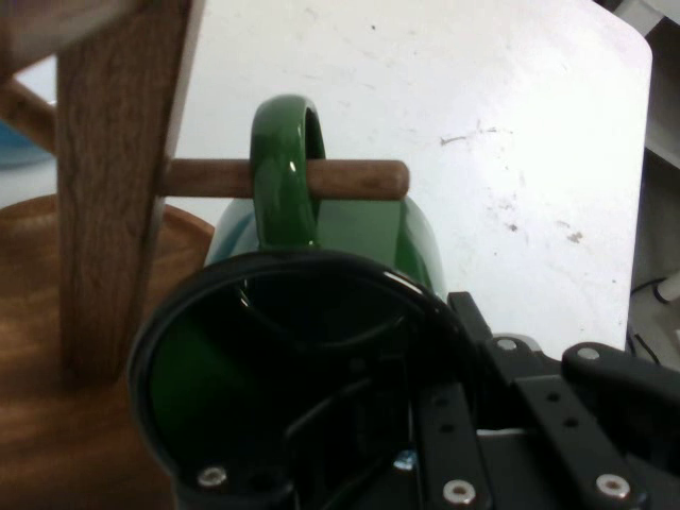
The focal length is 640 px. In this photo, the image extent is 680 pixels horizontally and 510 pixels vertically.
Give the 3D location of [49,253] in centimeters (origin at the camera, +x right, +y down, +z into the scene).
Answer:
(-12.2, 0.0, 27.2)

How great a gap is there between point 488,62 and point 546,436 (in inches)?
15.93

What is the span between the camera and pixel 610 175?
0.457 metres

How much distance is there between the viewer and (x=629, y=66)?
540 mm

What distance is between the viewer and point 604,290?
398 mm

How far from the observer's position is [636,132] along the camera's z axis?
1.630ft

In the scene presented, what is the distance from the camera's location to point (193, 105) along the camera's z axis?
34.8 centimetres

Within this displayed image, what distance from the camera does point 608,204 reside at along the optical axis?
1.443 ft

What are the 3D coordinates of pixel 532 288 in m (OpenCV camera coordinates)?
(0.113, 0.020, 0.377)

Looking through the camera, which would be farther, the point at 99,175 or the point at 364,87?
the point at 364,87

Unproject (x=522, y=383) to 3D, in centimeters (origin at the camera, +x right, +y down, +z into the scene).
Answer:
(3.6, 2.5, 12.7)

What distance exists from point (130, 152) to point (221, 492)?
7.7 cm

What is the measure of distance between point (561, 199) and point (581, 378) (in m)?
0.305

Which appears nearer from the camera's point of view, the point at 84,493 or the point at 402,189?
the point at 402,189

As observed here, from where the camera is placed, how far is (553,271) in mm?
390

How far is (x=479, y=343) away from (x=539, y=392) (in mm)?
36

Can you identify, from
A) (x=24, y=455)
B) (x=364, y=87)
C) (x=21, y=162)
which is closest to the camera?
(x=24, y=455)

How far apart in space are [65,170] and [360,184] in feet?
0.225

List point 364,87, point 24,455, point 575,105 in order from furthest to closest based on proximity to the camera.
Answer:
point 575,105
point 364,87
point 24,455

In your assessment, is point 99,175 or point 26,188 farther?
point 26,188

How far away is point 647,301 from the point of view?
4.285 feet

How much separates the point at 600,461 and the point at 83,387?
209 millimetres

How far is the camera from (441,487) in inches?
3.73
